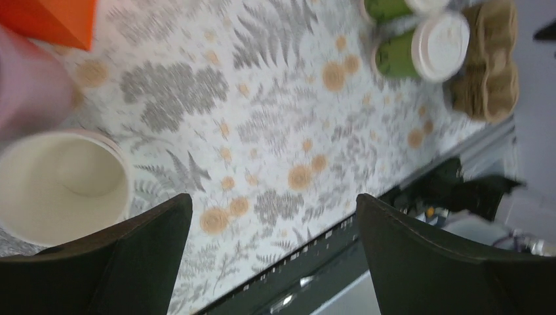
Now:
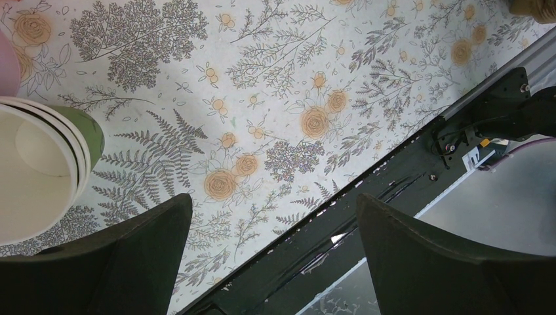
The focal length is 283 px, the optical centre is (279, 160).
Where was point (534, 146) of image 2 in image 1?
[465, 221]
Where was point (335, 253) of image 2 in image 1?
[301, 296]
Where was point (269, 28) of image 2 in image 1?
[274, 100]
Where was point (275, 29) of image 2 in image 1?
[279, 101]
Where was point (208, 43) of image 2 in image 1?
[226, 104]
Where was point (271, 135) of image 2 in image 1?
[263, 184]
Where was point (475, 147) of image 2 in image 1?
[423, 213]
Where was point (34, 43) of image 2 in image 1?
[90, 85]
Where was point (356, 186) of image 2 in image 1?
[326, 237]
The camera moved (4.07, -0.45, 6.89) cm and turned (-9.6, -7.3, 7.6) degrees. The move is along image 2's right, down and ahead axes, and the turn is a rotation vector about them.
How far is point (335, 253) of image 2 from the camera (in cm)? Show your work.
In image 1: (301, 296)
Lens distortion: small
Without the rotation = (301, 296) rotated by (9.6, 7.3, -7.6) degrees = (349, 238)
Disparity in y = 238 - 253 = -15 px
Pixels from centre = 238 - 160 = 78 px
Depth = (focal length * move down - pixels from centre * move ahead) / disparity = (283 * (-0.45) - 78 * 6.89) / (-15) = (-127.35 - 537.42) / (-15) = -664.77 / (-15) = 44.3 cm
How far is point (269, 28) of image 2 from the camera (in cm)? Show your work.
In image 1: (274, 100)
Lens distortion: small
Without the rotation = (274, 100) rotated by (9.6, 7.3, -7.6) degrees = (299, 47)
Disparity in x = 299 - 269 = 30 px
Pixels from centre = 299 - 279 = 20 px
Depth = (focal length * move right - pixels from centre * move ahead) / disparity = (283 * 4.07 - 20 * 6.89) / 30 = (1151.81 - 137.8) / 30 = 1014.01 / 30 = 33.8 cm
